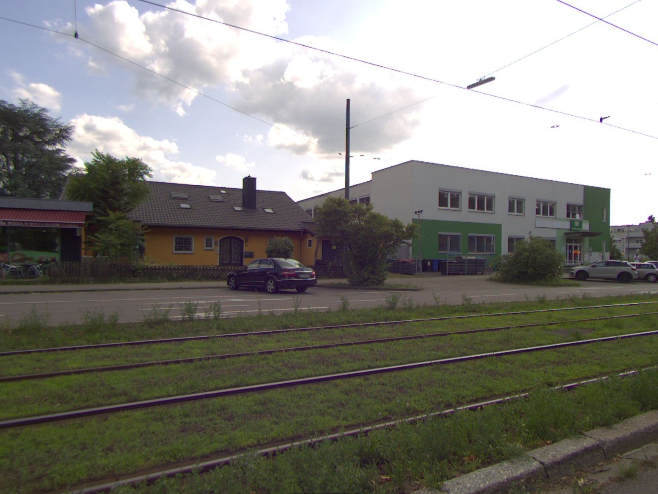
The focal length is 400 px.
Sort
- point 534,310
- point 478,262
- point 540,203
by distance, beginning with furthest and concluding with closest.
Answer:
point 540,203 → point 478,262 → point 534,310

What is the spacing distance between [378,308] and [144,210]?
23821 mm

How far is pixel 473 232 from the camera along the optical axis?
38.5 meters

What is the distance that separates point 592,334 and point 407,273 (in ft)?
72.4

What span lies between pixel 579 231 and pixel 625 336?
141 ft

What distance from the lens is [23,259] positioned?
22029 mm

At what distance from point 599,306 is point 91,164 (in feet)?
81.6

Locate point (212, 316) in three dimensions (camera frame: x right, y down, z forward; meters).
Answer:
(-2.48, 1.42, 8.58)

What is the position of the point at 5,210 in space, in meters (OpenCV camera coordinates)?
(-16.87, -1.80, 20.97)

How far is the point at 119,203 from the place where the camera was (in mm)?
23600

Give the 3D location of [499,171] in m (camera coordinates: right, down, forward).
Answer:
(16.82, -7.17, 40.04)

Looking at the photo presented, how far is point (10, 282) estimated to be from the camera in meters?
17.9

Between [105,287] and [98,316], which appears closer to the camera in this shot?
[98,316]

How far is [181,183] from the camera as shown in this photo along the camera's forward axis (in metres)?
36.8

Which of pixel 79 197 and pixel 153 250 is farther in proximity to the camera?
pixel 153 250

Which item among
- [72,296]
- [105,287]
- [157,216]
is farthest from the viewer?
[157,216]

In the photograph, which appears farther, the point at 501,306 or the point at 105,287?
the point at 105,287

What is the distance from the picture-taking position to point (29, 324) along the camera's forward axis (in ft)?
23.3

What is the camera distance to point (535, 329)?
7.94 m

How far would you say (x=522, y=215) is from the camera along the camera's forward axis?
4155 centimetres

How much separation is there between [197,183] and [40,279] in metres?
20.2

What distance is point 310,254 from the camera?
104 ft

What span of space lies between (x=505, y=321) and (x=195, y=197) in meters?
29.3
